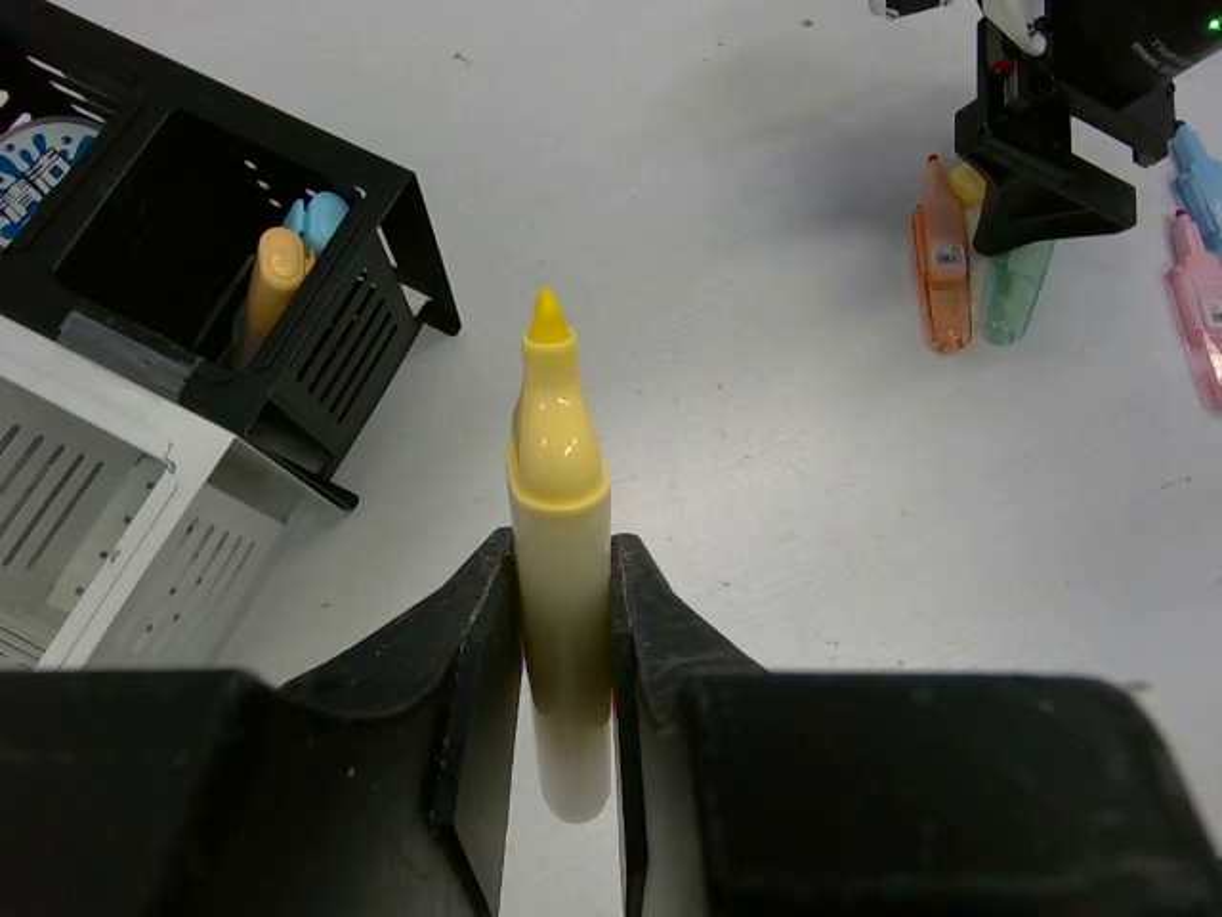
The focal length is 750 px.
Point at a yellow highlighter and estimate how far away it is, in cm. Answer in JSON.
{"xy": [554, 457], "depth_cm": 10.1}
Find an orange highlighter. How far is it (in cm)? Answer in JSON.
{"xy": [940, 220], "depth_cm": 39.8}
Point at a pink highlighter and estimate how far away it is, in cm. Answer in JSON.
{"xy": [1194, 277], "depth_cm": 39.9}
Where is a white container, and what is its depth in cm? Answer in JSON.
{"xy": [146, 524], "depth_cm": 22.4}
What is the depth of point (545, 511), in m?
0.105
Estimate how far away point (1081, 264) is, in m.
0.409
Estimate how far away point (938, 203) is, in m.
0.402
